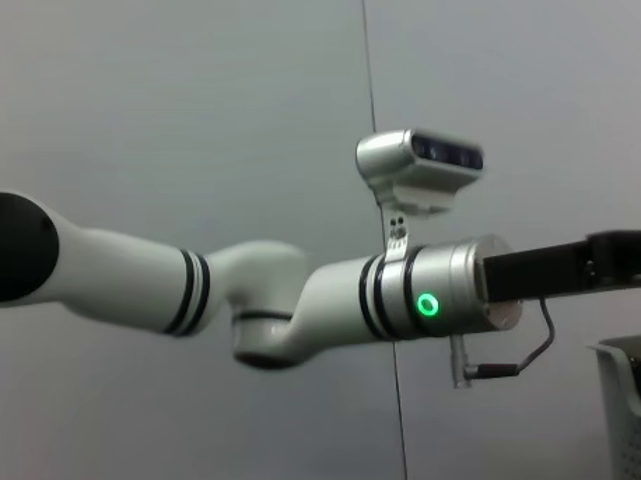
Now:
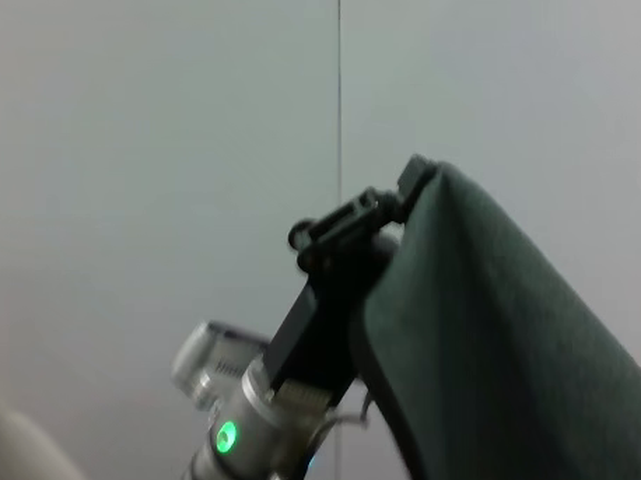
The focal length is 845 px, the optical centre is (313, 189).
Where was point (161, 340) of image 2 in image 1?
[200, 210]
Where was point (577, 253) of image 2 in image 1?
[613, 87]
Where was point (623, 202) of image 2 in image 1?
out of view
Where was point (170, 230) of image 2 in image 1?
[196, 101]
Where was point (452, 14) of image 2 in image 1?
out of view
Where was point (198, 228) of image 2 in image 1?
[223, 97]
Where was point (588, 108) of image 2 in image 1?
out of view
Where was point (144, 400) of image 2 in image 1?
hidden
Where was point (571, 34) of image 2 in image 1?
out of view
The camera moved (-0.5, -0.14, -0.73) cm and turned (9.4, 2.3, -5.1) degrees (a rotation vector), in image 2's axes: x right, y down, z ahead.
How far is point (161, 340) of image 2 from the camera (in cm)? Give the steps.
Same point in image 1: (200, 210)
Lens distortion: small
Corrected for the turn = (200, 210) rotated by (-9.4, -2.3, 5.1) degrees = (155, 339)
Parallax in x = 155 − 161 = -6 px, too small to triangulate
Estimated depth ≈ 77.2 cm
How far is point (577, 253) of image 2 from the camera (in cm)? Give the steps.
Same point in image 1: (613, 87)
Lens distortion: small
Corrected for the turn = (613, 87) rotated by (-9.4, -2.3, 5.1) degrees = (576, 252)
Parallax in x = 576 − 577 = -1 px, too small to triangulate
Estimated depth ≈ 86.5 cm
